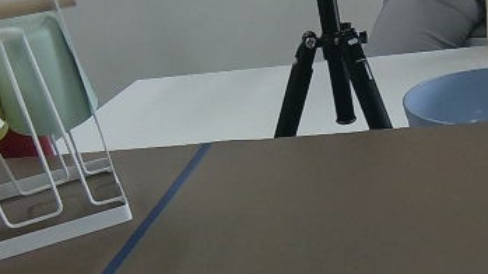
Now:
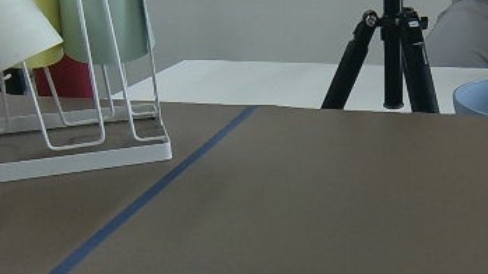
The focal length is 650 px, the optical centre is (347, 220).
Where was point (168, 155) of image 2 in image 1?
[128, 217]
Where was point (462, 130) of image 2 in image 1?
[416, 145]
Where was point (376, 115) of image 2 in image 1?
[330, 138]
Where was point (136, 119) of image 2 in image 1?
[90, 178]
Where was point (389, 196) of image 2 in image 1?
[348, 234]
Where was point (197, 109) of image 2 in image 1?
[152, 155]
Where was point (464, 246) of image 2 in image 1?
out of view
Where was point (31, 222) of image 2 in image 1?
out of view
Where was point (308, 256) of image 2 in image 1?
out of view
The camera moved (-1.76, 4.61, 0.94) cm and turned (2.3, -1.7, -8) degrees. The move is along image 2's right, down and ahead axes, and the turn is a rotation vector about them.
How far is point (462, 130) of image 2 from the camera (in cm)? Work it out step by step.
In image 1: (416, 145)
Lens distortion: small
Corrected for the turn = (416, 145) rotated by (-2.3, 1.7, 8) degrees = (443, 183)
Shift in y = 183 - 130 = 53 px
Pixels from centre = 183 - 220 = -37 px
Depth = (focal length * move down - pixels from centre * move ahead) / shift = (650 * 4.61 - (-37) * 0.94) / 53 = (2996.5 - (-34.78)) / 53 = 3031.28 / 53 = 57.2 cm
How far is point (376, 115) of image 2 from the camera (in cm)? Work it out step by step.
In image 1: (330, 138)
Lens distortion: small
Corrected for the turn = (330, 138) rotated by (-2.3, 1.7, 8) degrees = (359, 164)
Shift in y = 164 - 115 = 49 px
Pixels from centre = 164 - 220 = -56 px
Depth = (focal length * move down - pixels from centre * move ahead) / shift = (650 * 4.61 - (-56) * 0.94) / 49 = (2996.5 - (-52.64)) / 49 = 3049.14 / 49 = 62.2 cm
